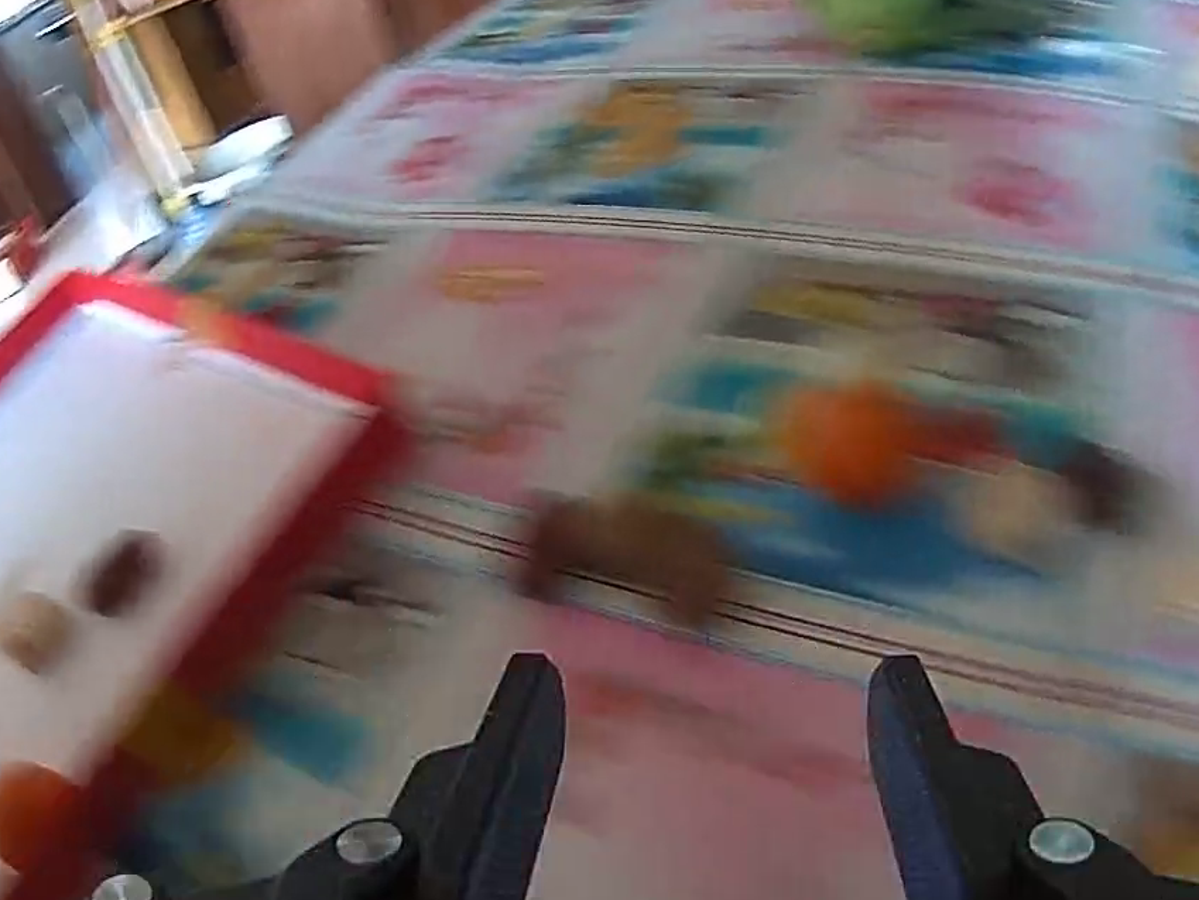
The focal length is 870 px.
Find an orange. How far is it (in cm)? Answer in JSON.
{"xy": [853, 442], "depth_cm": 20.3}
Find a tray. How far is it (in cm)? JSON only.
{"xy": [124, 404], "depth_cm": 30.3}
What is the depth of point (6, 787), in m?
0.159
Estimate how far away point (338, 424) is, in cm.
27.5
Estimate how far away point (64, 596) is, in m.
0.237
